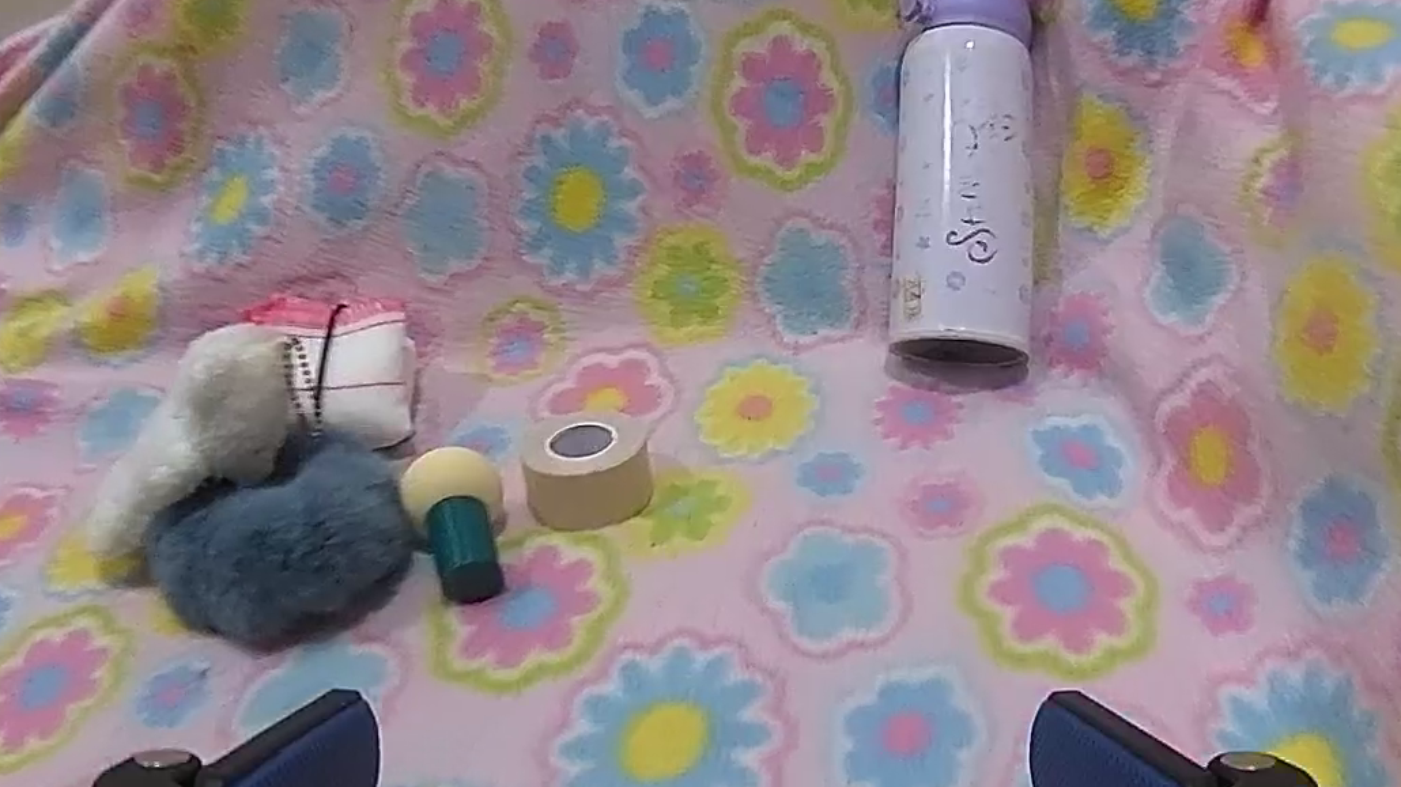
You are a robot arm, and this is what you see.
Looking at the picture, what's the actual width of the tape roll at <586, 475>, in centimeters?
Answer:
4.7 cm
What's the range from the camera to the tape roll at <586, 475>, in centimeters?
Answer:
36.1 cm
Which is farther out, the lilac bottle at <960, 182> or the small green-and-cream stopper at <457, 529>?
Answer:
the lilac bottle
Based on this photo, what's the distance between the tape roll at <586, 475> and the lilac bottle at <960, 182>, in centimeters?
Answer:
20.0 cm
